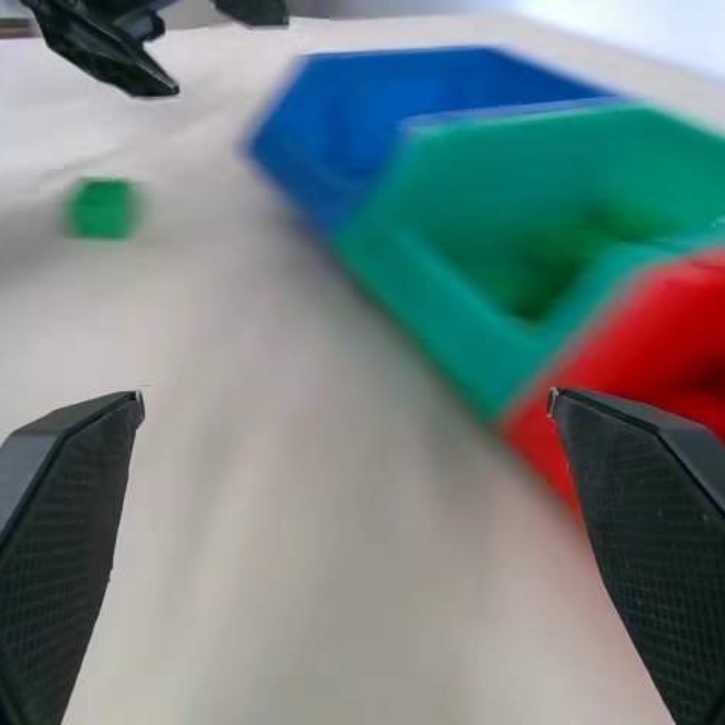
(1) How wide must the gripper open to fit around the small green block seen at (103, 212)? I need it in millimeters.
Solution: 34mm
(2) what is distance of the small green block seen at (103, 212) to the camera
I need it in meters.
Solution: 0.304m
